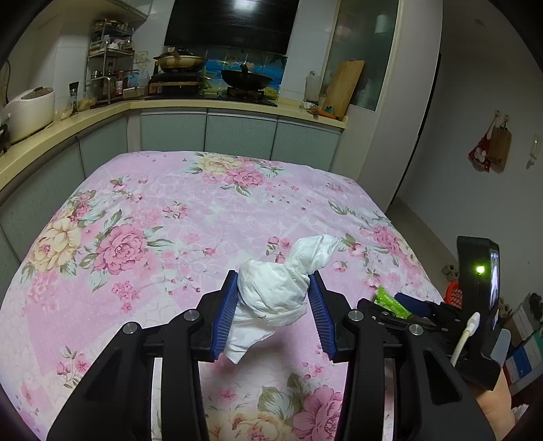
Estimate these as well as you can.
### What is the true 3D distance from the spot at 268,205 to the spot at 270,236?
Close to 0.074 metres.

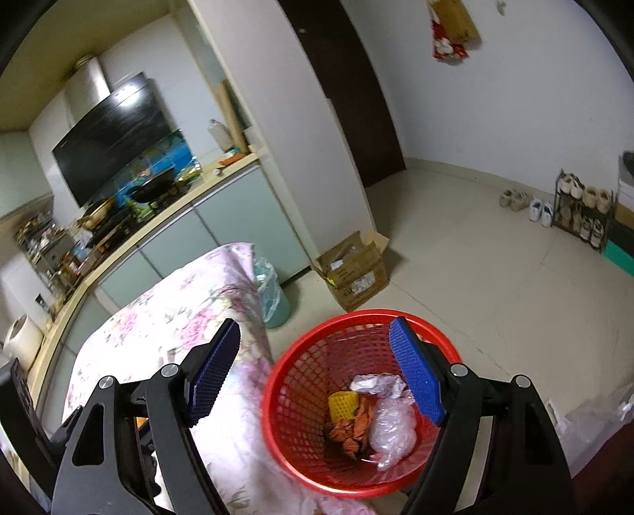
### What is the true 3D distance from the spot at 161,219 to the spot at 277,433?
Close to 1.118 metres.

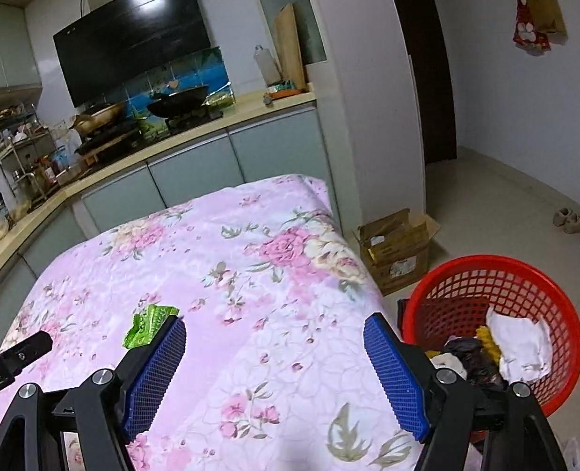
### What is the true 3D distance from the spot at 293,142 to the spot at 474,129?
Close to 1.625 metres.

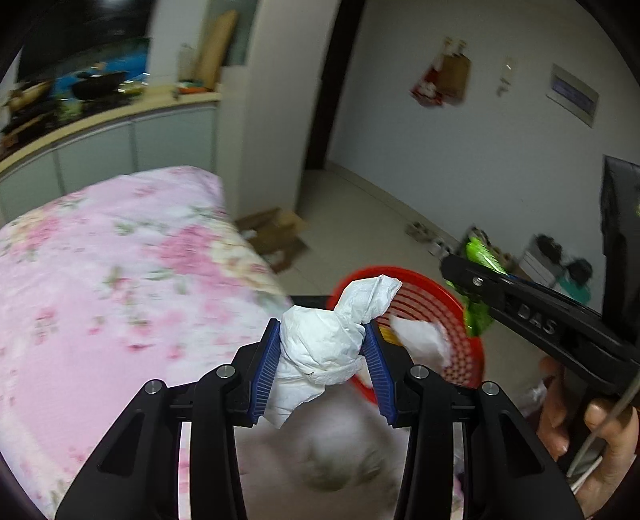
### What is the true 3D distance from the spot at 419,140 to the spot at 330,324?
Close to 1.932 metres.

